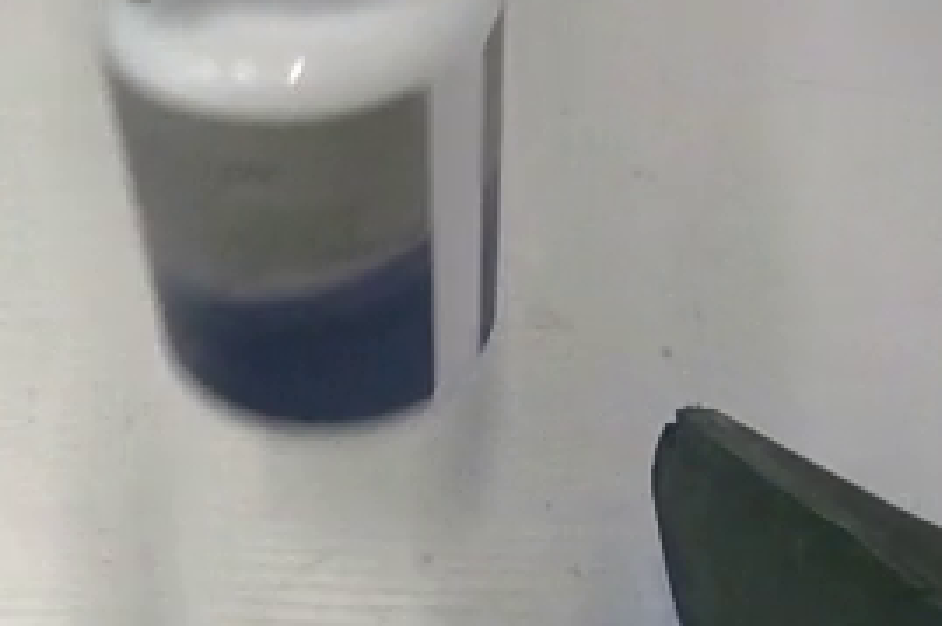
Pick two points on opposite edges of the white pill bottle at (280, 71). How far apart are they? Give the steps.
Real span ≈ 4.8 cm
Opposite edges: (110, 71), (502, 71)
Span in the image = 502 − 110 = 392 px
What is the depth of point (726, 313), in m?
0.311
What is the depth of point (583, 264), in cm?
31.8
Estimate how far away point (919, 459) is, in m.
0.297
